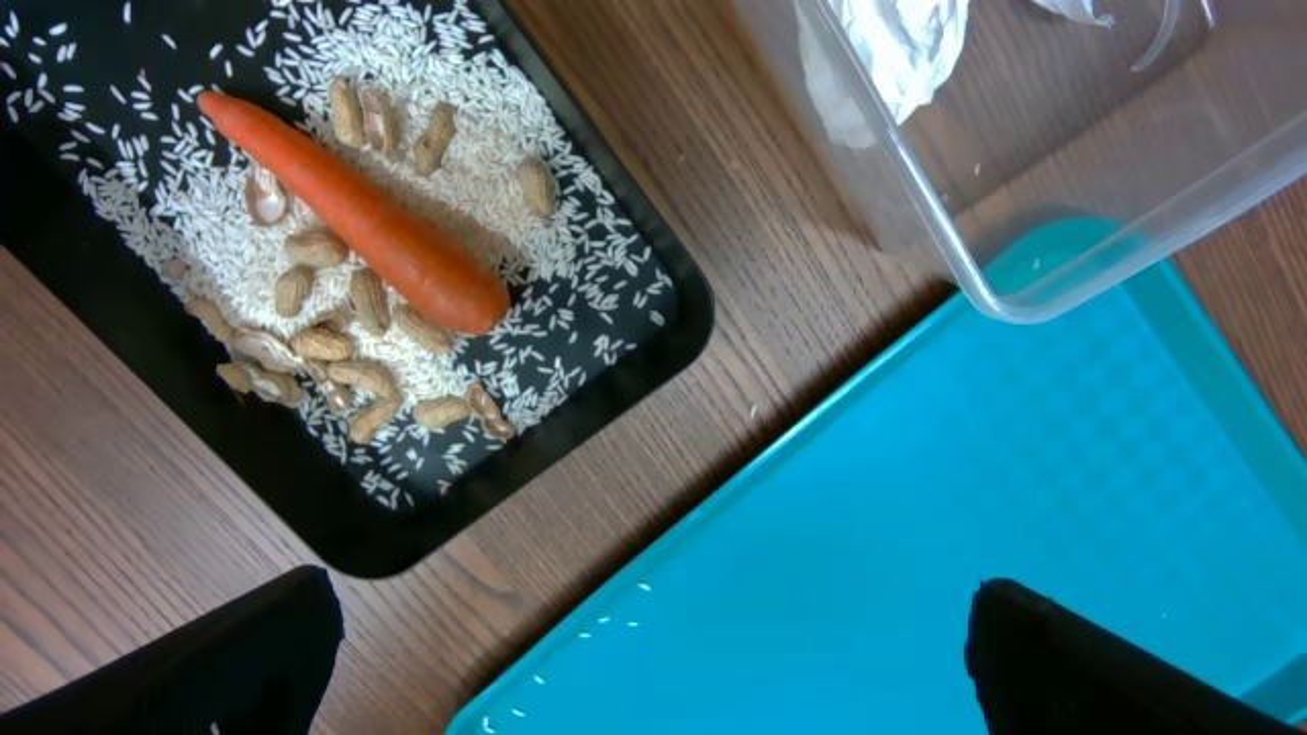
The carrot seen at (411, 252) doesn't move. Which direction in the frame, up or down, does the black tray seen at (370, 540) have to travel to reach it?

up

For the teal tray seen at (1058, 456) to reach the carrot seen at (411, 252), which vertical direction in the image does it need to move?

up

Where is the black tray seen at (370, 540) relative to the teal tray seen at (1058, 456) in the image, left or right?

left

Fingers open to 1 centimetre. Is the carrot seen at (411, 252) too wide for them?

yes

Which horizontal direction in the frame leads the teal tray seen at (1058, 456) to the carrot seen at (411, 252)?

left

